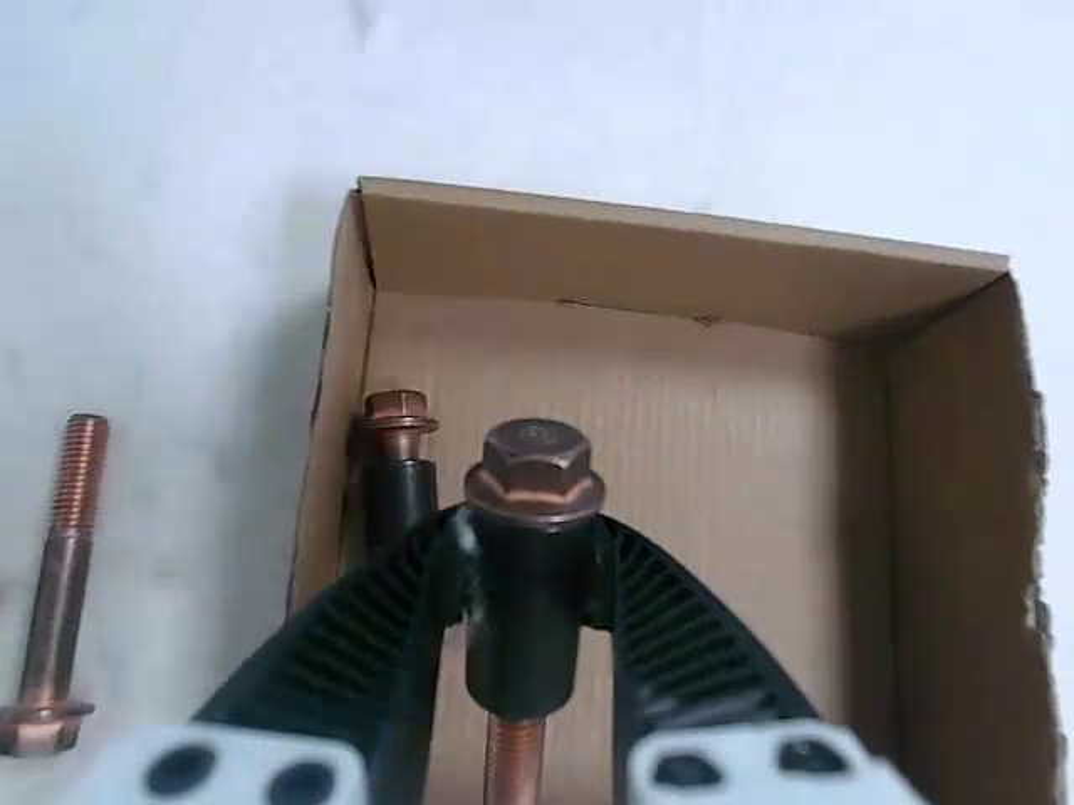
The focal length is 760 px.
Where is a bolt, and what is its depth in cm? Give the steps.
Location: (42, 721)
Edge pixels: (36, 754), (105, 455)
Apparent size = sqrt((105 - 36)^2 + (754 - 455)^2) = 307 px
Real size: about 6.6 cm
Depth = focal length * real size / apparent size = 760 * 6.6 / 307 = 16.3 cm
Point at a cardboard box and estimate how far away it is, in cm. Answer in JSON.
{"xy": [808, 410], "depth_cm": 21.4}
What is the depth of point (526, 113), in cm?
22.2
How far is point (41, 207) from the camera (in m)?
0.195
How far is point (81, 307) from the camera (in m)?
0.191
